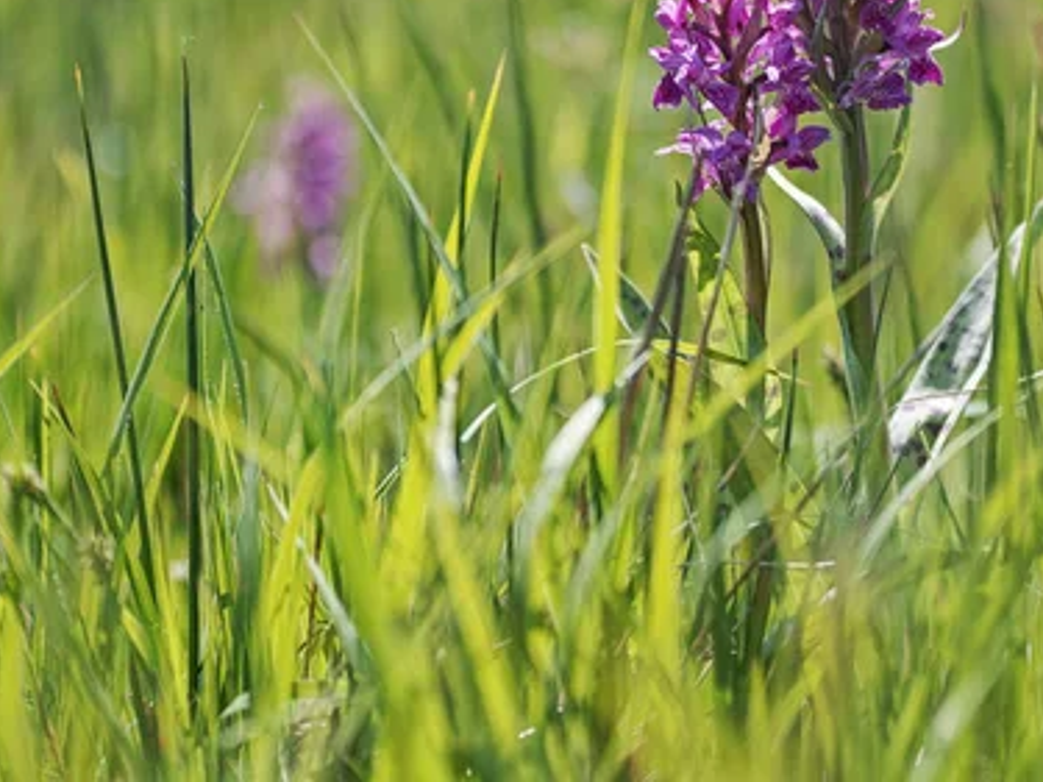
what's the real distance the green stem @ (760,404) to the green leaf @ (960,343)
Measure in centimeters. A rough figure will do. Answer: 5 cm
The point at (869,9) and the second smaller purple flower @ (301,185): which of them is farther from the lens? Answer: The second smaller purple flower @ (301,185)
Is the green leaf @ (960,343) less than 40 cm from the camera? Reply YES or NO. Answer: NO
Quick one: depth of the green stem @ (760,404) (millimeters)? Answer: 629 mm
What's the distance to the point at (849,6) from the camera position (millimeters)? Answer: 632 mm
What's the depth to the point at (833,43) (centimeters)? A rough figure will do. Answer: 63 cm
